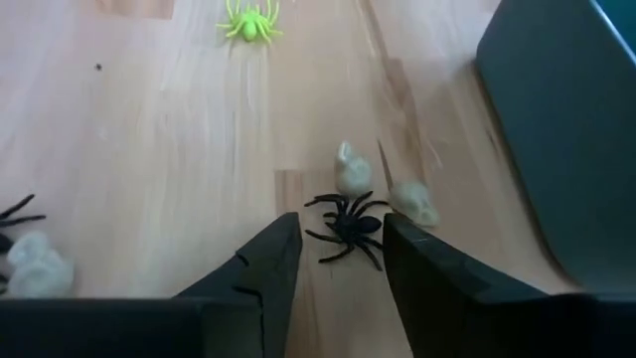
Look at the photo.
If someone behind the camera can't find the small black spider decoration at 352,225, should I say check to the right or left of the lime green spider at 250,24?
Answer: right
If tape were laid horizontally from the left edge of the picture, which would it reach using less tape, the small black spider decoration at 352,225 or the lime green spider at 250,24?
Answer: the lime green spider
